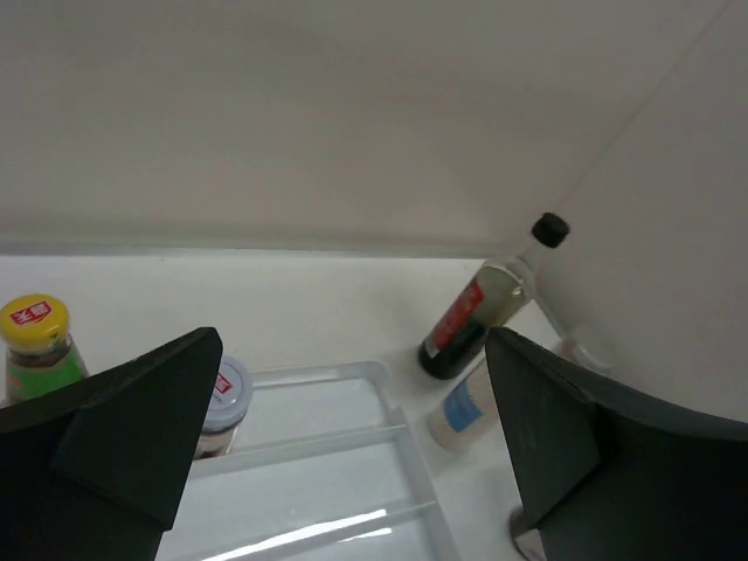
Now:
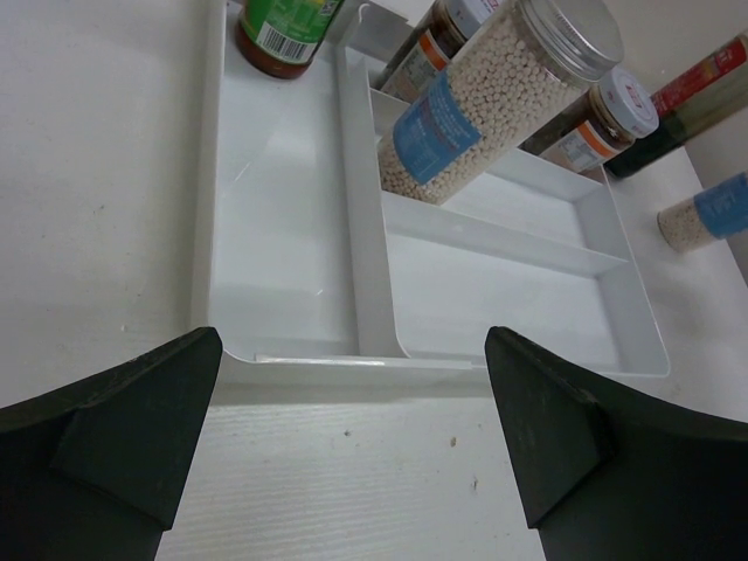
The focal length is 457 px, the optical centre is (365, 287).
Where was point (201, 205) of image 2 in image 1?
out of view
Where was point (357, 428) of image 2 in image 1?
out of view
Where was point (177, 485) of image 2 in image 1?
on the gripper
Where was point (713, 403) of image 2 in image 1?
out of view
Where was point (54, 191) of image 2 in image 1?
out of view
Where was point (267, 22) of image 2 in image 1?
hidden
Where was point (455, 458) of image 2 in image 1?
out of view
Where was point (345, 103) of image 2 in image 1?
hidden
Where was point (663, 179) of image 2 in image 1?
hidden
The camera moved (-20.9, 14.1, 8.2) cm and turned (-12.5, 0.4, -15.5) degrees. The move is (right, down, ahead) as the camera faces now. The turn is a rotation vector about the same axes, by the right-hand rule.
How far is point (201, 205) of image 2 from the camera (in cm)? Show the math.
Match in image 1: out of view, so can't triangulate
Depth ≈ 22.7 cm
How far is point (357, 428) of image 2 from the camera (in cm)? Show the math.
Match in image 1: out of view, so can't triangulate
Depth ≈ 24.0 cm
